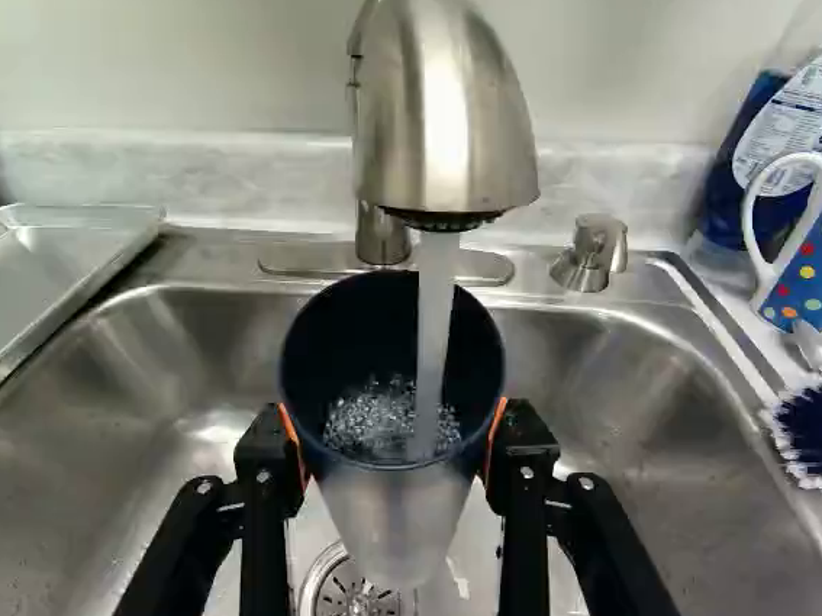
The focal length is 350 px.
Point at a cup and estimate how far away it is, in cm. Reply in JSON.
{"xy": [395, 521], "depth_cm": 11.4}
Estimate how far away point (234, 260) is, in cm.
36.9
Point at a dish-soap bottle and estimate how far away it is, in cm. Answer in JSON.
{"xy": [761, 150], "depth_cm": 28.3}
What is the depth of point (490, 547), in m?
0.359
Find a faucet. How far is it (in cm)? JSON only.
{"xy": [442, 107], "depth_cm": 8.6}
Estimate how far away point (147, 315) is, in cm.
34.6
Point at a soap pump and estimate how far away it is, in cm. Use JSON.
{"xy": [590, 252], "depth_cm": 30.9}
